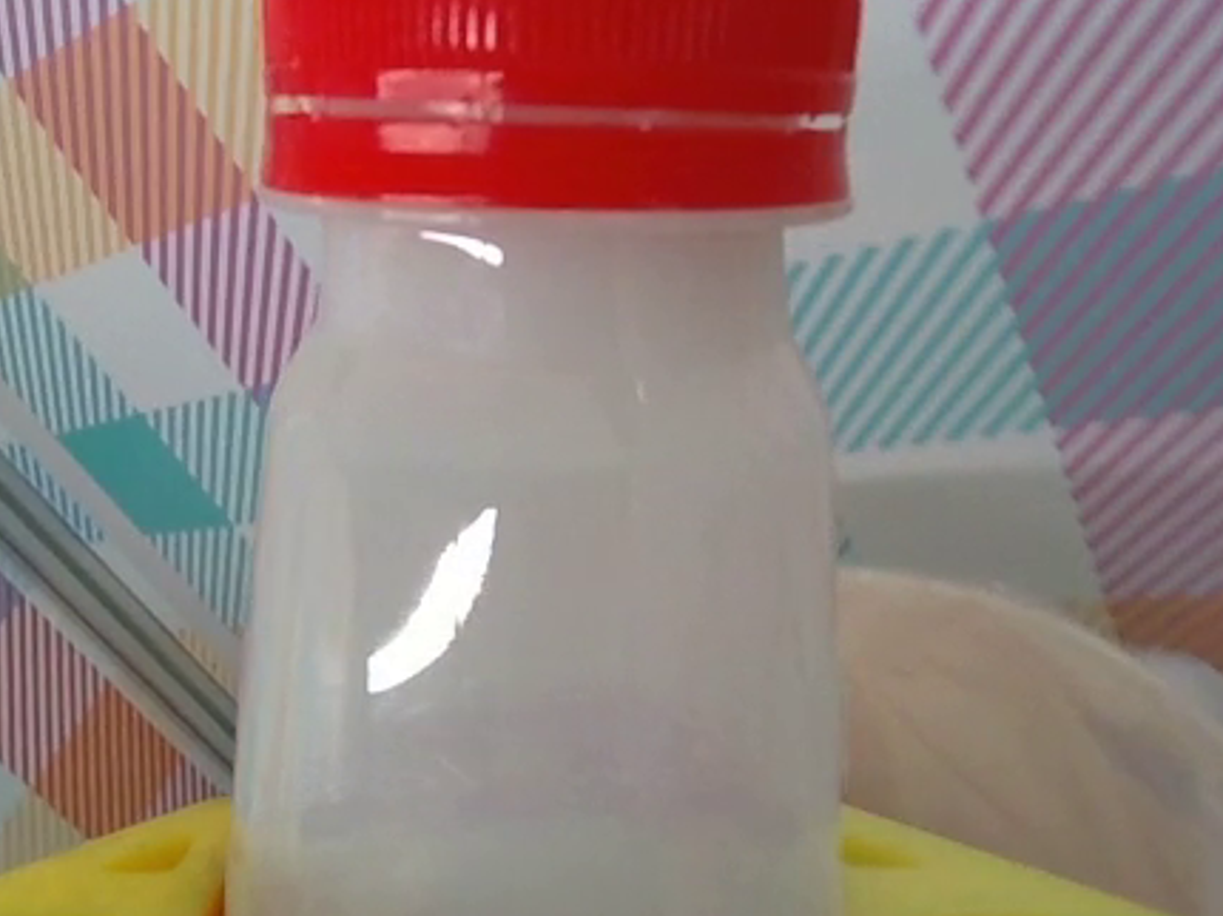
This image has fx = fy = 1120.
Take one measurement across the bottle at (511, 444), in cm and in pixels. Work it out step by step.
True span ≈ 3.6 cm
Endpoints: (269, 439), (830, 451)
Apparent span = sqrt((830 - 269)^2 + (451 - 439)^2) = 561 px
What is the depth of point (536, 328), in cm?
6.3
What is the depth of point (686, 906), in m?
0.065
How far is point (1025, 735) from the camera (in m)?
0.304
